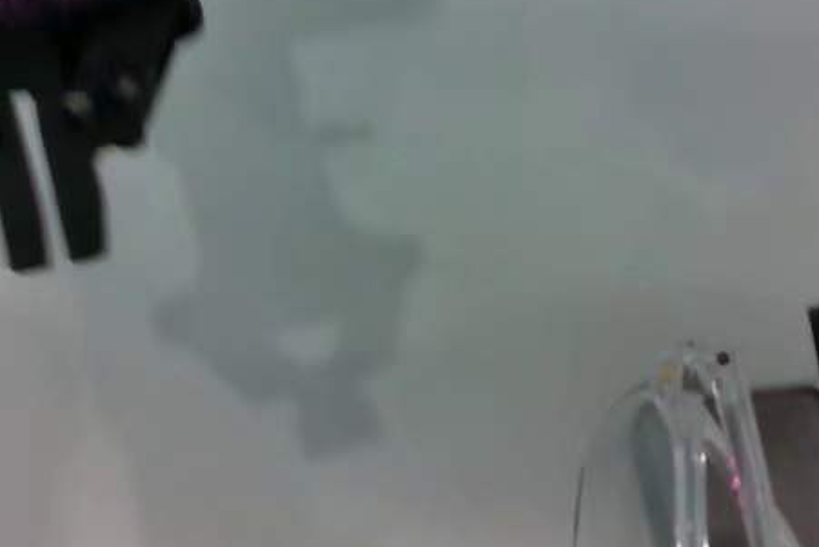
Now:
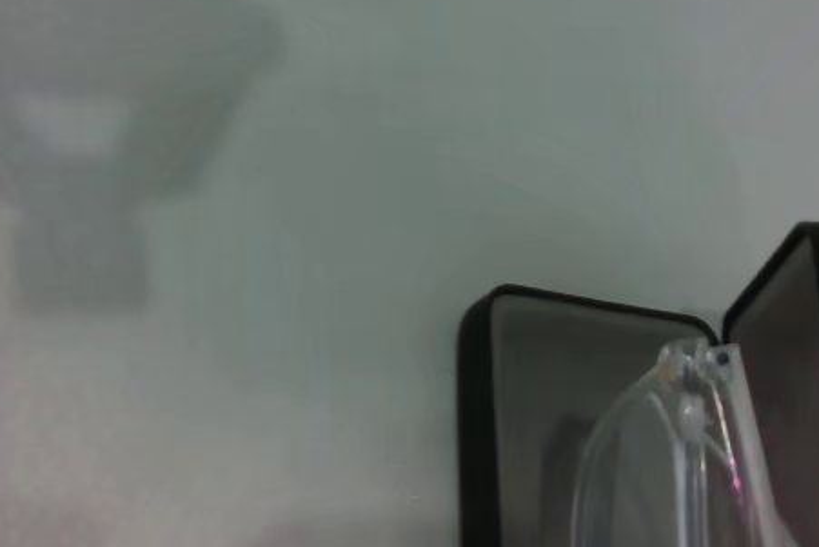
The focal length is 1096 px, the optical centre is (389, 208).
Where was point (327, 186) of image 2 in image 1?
[511, 350]
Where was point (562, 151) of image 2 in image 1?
[680, 275]
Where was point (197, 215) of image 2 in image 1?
[429, 394]
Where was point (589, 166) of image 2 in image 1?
[705, 279]
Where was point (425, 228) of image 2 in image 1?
[588, 360]
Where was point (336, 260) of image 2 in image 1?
[529, 399]
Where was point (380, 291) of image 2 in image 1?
[565, 413]
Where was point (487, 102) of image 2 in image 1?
[613, 257]
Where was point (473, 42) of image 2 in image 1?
[592, 217]
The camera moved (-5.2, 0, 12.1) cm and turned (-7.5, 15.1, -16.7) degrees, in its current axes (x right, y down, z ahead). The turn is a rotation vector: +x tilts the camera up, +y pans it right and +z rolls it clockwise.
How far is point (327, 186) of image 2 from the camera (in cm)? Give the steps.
In image 1: (511, 350)
Lens distortion: small
Corrected for the turn = (511, 350) rotated by (7.5, -15.1, 16.7) degrees = (199, 194)
Parallax in x = 199 - 327 = -128 px
Pixels from centre = 199 - 389 = -190 px
Depth = (focal length × move right - pixels from centre × move ahead) / parallax = (1096 × (-5.2) - (-190) × 12.1) / (-128) = (-5699.2 - (-2299)) / (-128) = -3400.2 / (-128) = 26.6 cm
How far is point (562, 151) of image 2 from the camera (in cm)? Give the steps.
In image 1: (680, 275)
Lens distortion: small
Corrected for the turn = (680, 275) rotated by (7.5, -15.1, 16.7) degrees = (378, 170)
Parallax in x = 378 - 562 = -184 px
Pixels from centre = 378 - 389 = -11 px
Depth = (focal length × move right - pixels from centre × move ahead) / parallax = (1096 × (-5.2) - (-11) × 12.1) / (-184) = (-5699.2 - (-133.1)) / (-184) = -5566.1 / (-184) = 30.3 cm
